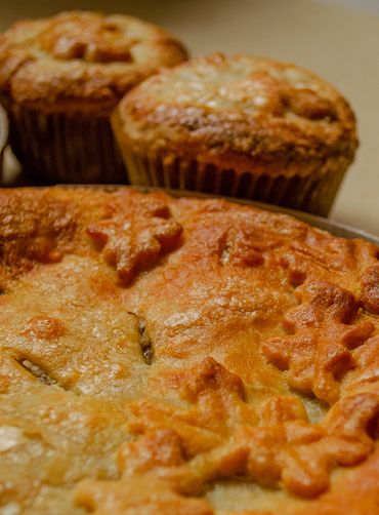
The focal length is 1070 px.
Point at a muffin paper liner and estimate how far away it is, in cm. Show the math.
Location: (235, 181)
Endpoints: (126, 164), (335, 193)
Span in pixels = √((335 − 126)² + (193 − 164)²) = 211 px
Actual span ≈ 6.9 cm
Depth = focal length × actual span ÷ span in pixels = 1070 × 6.9 ÷ 211 = 35.0 cm
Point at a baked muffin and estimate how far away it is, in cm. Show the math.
Location: (240, 132)
Endpoints: (113, 118), (356, 143)
Span in pixels = √((356 − 113)² + (143 − 118)²) = 244 px
Actual span ≈ 7.9 cm
Depth = focal length × actual span ÷ span in pixels = 1070 × 7.9 ÷ 244 = 34.6 cm
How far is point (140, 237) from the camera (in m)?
0.28
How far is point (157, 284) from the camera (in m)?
0.27
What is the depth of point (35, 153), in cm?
40.9
